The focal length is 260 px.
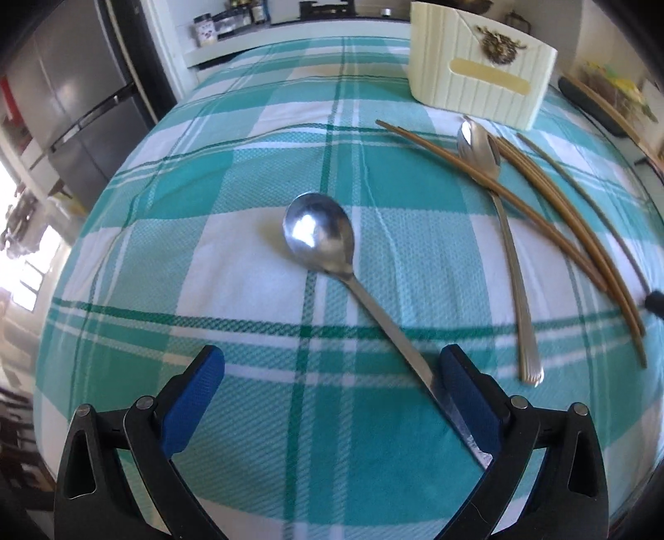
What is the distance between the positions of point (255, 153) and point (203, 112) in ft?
0.543

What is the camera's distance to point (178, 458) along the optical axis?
8.6 cm

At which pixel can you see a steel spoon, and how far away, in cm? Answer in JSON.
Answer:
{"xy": [332, 249], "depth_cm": 12.5}

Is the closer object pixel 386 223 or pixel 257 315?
pixel 257 315

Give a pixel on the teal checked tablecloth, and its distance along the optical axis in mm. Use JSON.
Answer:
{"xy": [233, 175], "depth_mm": 178}

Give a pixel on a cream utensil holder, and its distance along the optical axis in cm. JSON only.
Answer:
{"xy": [477, 87], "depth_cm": 17.9}

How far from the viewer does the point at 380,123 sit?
18.7 centimetres

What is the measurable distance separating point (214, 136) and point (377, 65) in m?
0.292

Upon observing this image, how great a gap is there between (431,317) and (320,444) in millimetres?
77

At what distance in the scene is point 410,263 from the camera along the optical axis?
0.131 meters

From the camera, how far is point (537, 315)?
0.355ft

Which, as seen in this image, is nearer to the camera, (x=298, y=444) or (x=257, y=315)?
(x=298, y=444)

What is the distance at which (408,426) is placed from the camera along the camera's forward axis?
0.303ft

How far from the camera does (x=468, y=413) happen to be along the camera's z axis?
7.4 centimetres

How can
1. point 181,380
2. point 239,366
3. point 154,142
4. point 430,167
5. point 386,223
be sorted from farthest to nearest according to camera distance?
point 154,142 > point 430,167 > point 386,223 > point 239,366 > point 181,380

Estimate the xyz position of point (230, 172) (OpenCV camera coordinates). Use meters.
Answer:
(-0.078, -0.080, 0.180)

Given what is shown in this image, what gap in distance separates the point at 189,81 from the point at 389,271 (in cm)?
80.5

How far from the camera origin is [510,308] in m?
0.113

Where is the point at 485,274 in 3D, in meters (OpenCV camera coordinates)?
(0.086, 0.000, 0.124)

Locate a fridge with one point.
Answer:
(70, 96)

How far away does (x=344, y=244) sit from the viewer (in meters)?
0.127
